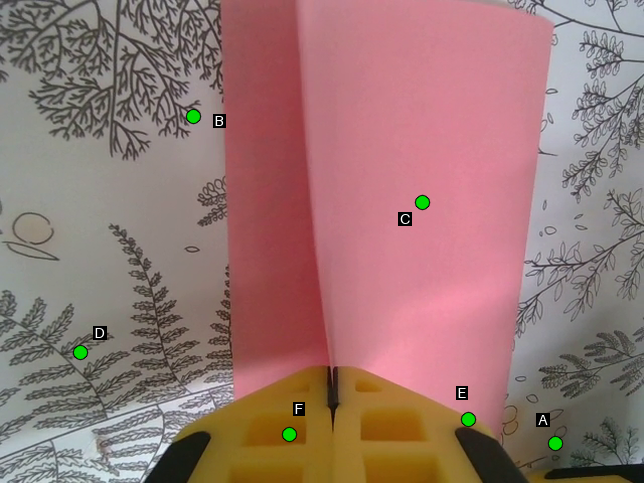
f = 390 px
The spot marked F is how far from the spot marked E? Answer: 32 millimetres.
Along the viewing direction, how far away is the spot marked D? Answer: 94 millimetres.
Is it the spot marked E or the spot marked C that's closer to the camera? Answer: The spot marked E.
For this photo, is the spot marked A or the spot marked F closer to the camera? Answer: The spot marked F.
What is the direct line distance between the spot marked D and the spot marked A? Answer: 175 millimetres.
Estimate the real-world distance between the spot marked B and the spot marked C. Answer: 65 millimetres.
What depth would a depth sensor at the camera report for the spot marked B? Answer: 91 millimetres.
